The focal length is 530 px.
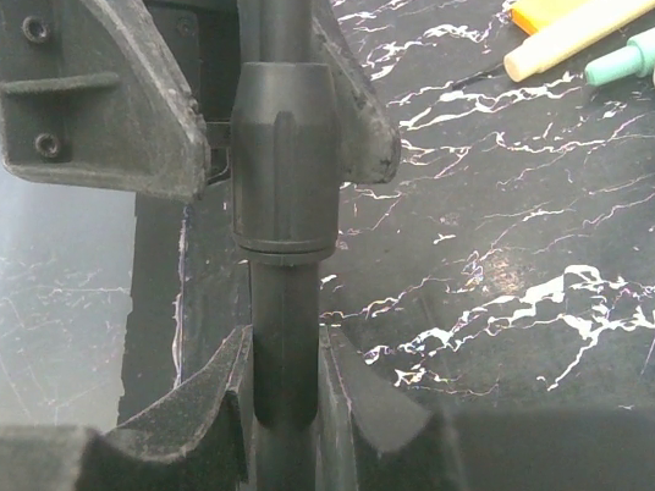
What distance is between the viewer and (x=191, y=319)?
440 mm

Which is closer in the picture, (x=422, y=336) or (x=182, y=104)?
(x=182, y=104)

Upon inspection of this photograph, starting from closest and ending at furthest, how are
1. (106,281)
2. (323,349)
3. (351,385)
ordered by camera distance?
(351,385)
(323,349)
(106,281)

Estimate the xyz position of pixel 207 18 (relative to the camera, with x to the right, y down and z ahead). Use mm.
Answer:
(-40, -75, 175)

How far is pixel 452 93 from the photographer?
19.67 inches

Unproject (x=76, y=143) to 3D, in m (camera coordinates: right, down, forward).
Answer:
(-0.067, -0.027, 0.138)

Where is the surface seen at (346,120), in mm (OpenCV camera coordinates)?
(4, -31, 136)

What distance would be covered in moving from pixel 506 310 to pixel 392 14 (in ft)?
1.30

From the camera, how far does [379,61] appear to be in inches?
22.22

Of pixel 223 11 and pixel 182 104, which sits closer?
pixel 182 104

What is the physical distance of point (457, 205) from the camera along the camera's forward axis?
423mm

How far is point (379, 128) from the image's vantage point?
0.13 meters

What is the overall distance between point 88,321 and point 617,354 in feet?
1.39

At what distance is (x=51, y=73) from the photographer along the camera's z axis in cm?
13.8

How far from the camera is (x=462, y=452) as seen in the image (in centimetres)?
4.0

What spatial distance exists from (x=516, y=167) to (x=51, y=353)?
0.43 m

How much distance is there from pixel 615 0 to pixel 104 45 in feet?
1.55

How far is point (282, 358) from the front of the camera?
12.4 cm

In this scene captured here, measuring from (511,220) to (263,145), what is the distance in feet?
1.07

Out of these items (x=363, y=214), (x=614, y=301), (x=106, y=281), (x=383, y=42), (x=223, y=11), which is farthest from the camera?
(x=383, y=42)

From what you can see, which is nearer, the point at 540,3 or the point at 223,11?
the point at 223,11

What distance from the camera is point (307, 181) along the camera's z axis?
0.11 m

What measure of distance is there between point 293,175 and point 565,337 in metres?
0.28
